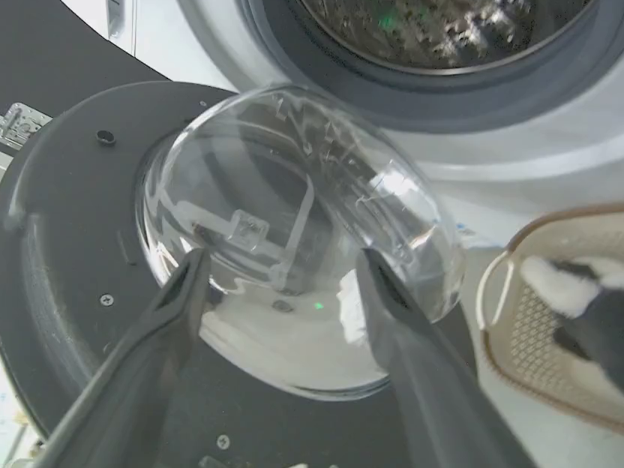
[request] Pixel (540, 413): less than 100 cm from camera?
[reply] yes
[request] What's the camera depth reading for pixel (547, 73)? (in centimeters)
[reply] 35.2
[request] Identify the one closer to the camera: pixel (413, 95) or pixel (520, 130).
[reply] pixel (520, 130)
